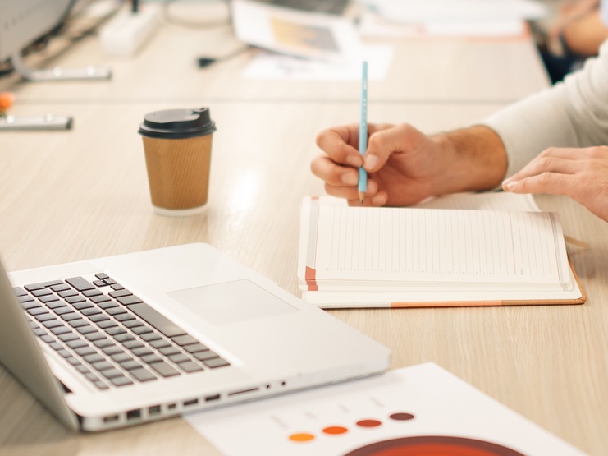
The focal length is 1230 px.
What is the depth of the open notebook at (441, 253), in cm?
117.0
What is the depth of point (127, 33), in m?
2.166
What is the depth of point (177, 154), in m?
1.312
